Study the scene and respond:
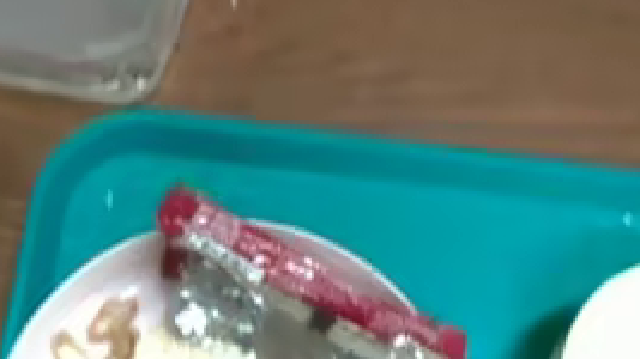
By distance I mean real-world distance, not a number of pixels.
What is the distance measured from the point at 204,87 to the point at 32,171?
0.092 meters

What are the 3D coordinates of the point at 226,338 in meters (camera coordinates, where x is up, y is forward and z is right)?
(-0.064, 0.307, -0.038)

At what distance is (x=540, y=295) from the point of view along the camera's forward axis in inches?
14.25

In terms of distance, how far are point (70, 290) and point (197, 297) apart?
5.3cm

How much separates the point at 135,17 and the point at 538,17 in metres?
0.226

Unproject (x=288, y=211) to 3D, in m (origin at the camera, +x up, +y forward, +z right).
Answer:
(-0.015, 0.358, -0.015)

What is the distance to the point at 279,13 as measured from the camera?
409 millimetres

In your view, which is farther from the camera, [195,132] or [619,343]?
[195,132]

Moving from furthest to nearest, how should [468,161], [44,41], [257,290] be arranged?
[468,161], [44,41], [257,290]

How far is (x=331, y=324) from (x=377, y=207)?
0.097 metres

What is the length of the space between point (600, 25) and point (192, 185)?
244 millimetres

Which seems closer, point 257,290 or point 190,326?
point 257,290

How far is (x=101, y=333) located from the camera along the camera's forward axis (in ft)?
1.013

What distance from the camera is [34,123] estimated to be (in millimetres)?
357

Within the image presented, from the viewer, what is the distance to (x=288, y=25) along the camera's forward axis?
407 millimetres

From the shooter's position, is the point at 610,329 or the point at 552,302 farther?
the point at 552,302

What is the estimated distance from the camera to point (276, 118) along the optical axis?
0.381 metres

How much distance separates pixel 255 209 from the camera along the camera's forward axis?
0.355 meters

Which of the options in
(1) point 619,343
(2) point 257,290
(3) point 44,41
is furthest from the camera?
(3) point 44,41

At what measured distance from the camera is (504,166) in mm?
374

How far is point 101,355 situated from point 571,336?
18.4cm

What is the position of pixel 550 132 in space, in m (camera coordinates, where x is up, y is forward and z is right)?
(0.022, 0.405, 0.115)

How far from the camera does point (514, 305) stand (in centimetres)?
35.7
